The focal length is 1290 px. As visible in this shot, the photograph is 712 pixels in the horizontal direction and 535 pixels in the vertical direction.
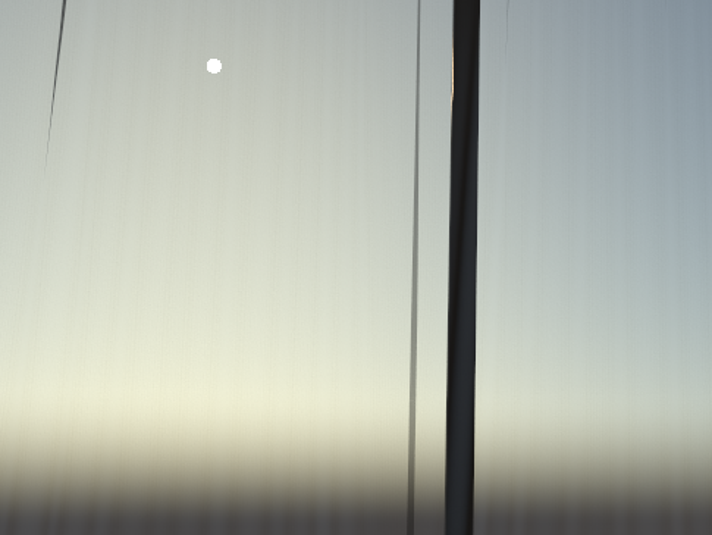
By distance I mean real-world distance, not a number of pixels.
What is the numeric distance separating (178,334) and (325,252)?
0.42 m

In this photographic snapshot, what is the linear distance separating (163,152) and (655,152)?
4.25 ft

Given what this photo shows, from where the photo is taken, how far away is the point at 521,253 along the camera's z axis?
344 centimetres

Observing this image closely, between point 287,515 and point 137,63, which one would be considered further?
point 137,63

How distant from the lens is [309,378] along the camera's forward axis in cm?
342

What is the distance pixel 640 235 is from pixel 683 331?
0.29 metres

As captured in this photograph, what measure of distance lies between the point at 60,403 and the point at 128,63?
0.91 meters

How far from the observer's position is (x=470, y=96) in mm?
3582

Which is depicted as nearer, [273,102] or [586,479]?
[586,479]

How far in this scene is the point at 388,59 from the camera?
11.7 ft

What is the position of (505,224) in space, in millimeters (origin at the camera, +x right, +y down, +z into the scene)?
(405, -118, 3508)

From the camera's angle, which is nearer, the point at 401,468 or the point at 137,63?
the point at 401,468

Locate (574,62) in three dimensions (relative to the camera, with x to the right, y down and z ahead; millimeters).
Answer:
(595, -564, 3509)

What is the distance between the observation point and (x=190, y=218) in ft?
11.4

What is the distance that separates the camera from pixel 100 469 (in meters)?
3.40

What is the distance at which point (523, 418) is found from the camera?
11.1 ft

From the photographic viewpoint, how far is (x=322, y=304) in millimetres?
3447

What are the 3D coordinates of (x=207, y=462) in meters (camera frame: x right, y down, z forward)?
(-0.37, 0.49, 3.40)

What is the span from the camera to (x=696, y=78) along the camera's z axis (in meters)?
3.53

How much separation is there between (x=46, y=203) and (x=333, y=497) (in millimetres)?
1026

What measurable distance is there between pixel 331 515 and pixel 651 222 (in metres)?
1.14
